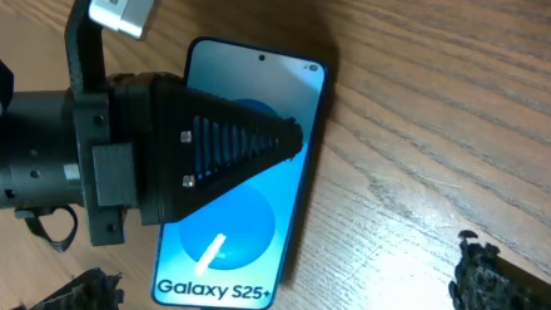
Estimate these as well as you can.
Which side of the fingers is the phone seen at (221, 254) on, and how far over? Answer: For the phone seen at (221, 254): 2.8 cm to the left.
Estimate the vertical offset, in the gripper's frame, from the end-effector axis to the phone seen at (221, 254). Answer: For the arm to point straight at the phone seen at (221, 254), its up/down shift in the gripper's own frame is 8.2 cm down.
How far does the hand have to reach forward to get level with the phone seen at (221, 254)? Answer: 11.4 cm from the fingertips.
